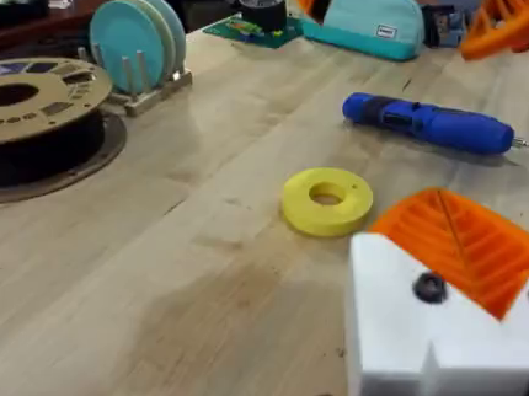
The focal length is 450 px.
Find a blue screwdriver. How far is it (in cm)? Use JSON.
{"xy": [469, 132], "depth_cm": 50.9}
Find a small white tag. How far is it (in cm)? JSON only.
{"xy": [386, 32], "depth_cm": 74.7}
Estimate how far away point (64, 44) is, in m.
1.12
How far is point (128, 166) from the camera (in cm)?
48.1
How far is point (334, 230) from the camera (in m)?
0.40
